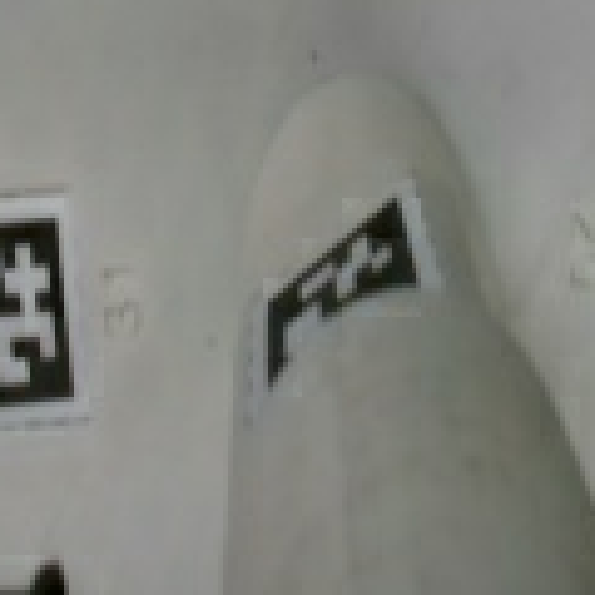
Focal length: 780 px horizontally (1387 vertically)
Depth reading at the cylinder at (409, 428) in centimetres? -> 6.8
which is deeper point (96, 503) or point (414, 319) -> point (96, 503)
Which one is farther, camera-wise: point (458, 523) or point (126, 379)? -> point (126, 379)
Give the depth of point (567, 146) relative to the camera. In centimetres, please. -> 13.8
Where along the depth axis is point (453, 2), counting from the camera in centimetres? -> 13.2
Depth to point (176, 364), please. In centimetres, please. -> 14.6
